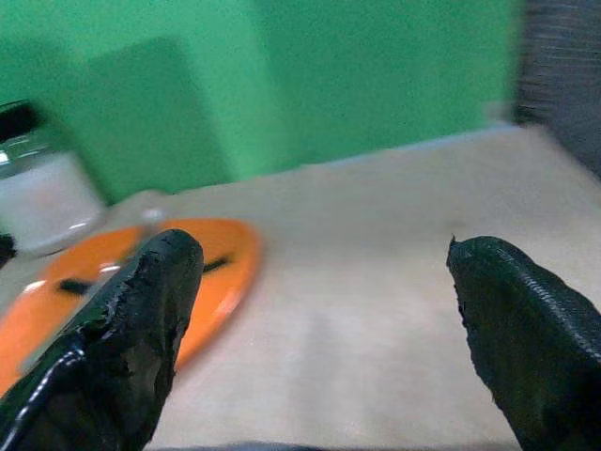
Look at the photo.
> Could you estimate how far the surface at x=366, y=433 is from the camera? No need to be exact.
18 centimeters
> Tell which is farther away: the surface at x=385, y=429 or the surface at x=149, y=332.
the surface at x=385, y=429
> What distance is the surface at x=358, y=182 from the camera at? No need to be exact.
40 centimeters
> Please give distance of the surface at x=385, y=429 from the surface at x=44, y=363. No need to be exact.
17 centimeters
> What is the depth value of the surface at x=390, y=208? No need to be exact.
35 centimeters
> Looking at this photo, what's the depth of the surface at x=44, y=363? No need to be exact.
6 centimeters
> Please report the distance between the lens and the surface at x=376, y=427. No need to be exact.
18 centimeters
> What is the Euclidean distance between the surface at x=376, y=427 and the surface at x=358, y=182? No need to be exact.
26 centimeters
